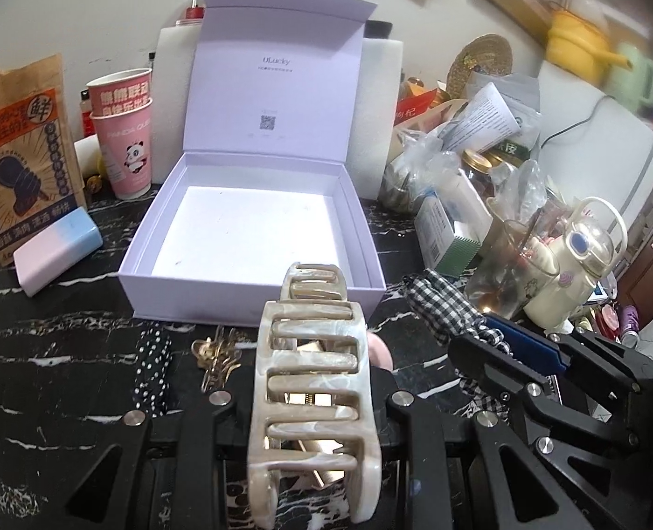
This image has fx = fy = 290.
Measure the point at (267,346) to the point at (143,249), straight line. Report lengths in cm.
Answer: 21.8 centimetres.
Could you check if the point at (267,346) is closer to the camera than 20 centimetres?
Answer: Yes.
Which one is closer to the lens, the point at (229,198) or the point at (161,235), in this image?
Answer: The point at (161,235).
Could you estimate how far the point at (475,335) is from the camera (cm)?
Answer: 12.6 centimetres.
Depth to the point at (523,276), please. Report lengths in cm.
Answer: 24.2 centimetres.
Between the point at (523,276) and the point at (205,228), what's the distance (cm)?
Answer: 35.5 centimetres.
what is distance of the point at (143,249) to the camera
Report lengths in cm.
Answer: 23.2 centimetres.
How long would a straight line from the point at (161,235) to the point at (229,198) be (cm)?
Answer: 11.4 centimetres.
